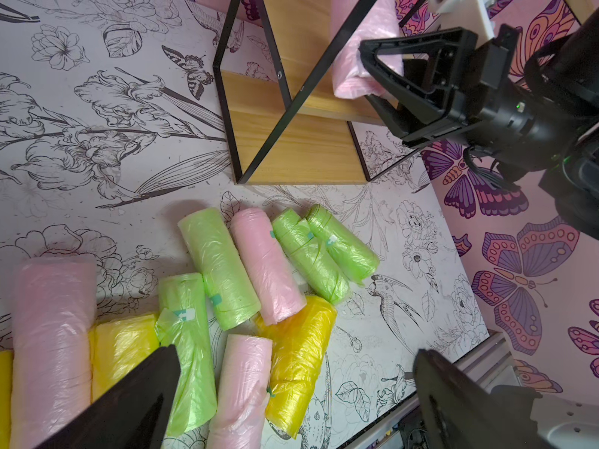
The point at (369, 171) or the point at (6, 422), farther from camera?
The point at (369, 171).
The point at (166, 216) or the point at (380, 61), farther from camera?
The point at (166, 216).
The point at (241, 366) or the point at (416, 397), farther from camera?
The point at (416, 397).
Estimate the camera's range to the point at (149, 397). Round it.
8 cm.
